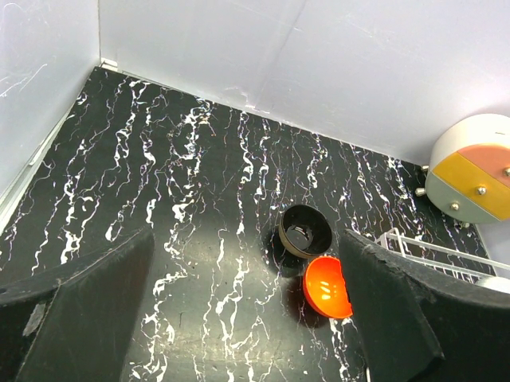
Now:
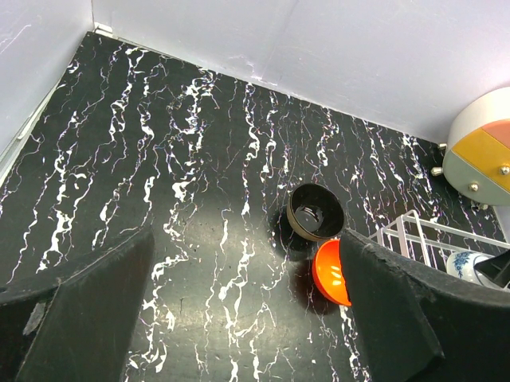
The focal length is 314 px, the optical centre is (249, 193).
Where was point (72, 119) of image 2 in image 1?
[81, 147]
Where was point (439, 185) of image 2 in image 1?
[423, 205]
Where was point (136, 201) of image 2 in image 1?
[139, 222]
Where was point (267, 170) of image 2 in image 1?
[260, 192]
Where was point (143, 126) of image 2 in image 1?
[146, 153]
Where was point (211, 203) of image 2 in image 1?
[208, 223]
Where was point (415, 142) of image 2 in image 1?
[400, 165]
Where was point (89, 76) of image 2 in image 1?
[96, 107]
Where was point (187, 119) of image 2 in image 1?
[186, 146]
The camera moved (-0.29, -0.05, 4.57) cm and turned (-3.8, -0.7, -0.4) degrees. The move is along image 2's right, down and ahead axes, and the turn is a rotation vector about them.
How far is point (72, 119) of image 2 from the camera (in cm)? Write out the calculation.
Match in image 1: (81, 147)
Lens distortion: small
Without the rotation = (81, 147) rotated by (3.8, 0.7, 0.4) degrees = (84, 125)
Shift in x = 84 - 72 = 12 px
Pixels from centre = 84 - 249 = -165 px
Depth = (focal length * move right - pixels from centre * move ahead) / shift = (314 * (-0.29) - (-165) * 4.57) / 12 = (-91.06 - (-754.05)) / 12 = 662.99 / 12 = 55.2 cm
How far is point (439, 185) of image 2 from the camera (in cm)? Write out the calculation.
Match in image 1: (423, 205)
Lens distortion: small
Without the rotation = (423, 205) rotated by (3.8, 0.7, 0.4) degrees = (428, 185)
Shift in x = 428 - 439 = -11 px
Pixels from centre = 428 - 249 = 179 px
Depth = (focal length * move right - pixels from centre * move ahead) / shift = (314 * (-0.29) - 179 * 4.57) / (-11) = (-91.06 - 818.03) / (-11) = -909.09 / (-11) = 82.6 cm
